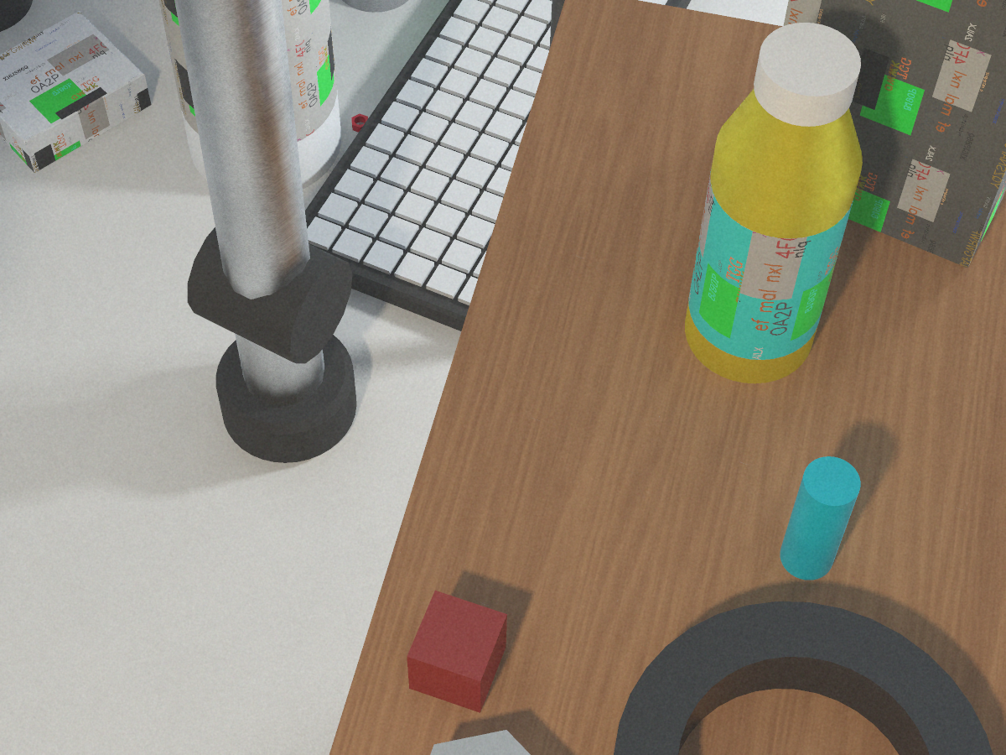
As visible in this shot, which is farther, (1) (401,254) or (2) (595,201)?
(1) (401,254)

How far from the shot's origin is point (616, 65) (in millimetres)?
705

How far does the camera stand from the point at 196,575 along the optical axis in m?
0.856

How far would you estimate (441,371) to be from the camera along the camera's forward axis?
0.926 m

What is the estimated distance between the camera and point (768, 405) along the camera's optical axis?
2.017ft

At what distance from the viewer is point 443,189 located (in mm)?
975

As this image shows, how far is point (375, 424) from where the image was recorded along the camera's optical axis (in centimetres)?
90.6

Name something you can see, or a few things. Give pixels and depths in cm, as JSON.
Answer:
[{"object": "box", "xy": [65, 91], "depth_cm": 99.6}, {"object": "cylinder", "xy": [819, 518], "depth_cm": 54.3}]

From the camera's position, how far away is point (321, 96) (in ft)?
3.122

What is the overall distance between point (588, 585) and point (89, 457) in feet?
1.310

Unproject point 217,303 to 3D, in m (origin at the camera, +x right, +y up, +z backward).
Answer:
(-0.132, 0.034, -0.807)

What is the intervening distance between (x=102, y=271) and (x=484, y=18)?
0.278m

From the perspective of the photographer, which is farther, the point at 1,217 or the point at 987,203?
the point at 1,217

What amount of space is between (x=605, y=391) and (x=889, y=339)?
0.106 m

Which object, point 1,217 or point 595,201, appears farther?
point 1,217

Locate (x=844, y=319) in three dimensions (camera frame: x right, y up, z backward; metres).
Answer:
(0.125, 0.021, -0.636)

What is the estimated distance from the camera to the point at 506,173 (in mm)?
980

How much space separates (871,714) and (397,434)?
403 millimetres
